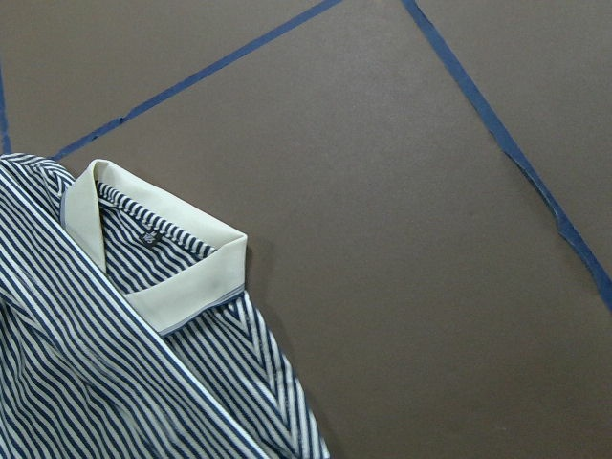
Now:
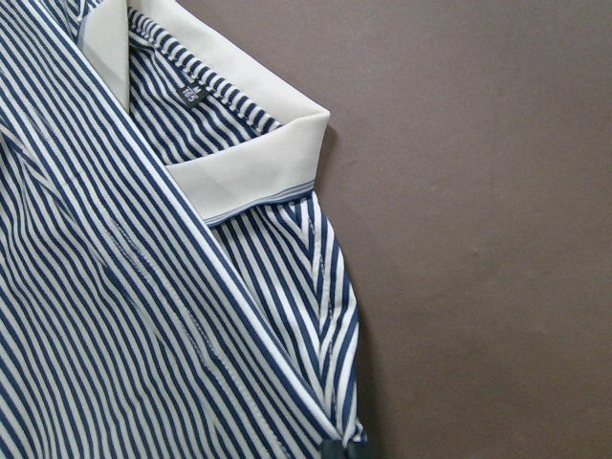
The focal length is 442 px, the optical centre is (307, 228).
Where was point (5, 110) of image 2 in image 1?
out of view
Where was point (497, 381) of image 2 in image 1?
out of view
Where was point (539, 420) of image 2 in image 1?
out of view
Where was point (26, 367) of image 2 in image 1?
out of view
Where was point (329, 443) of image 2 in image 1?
out of view
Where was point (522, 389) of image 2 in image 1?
out of view
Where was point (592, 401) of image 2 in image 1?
out of view
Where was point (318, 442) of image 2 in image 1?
out of view
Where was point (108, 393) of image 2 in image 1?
out of view
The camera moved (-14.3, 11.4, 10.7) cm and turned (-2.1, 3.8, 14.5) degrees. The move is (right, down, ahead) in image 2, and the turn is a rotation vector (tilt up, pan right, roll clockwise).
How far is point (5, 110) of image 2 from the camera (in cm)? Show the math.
Match in image 1: out of view, so can't triangulate
Estimated depth: about 23.9 cm
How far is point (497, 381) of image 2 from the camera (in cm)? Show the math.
Match in image 1: out of view, so can't triangulate
Estimated depth: about 18.1 cm
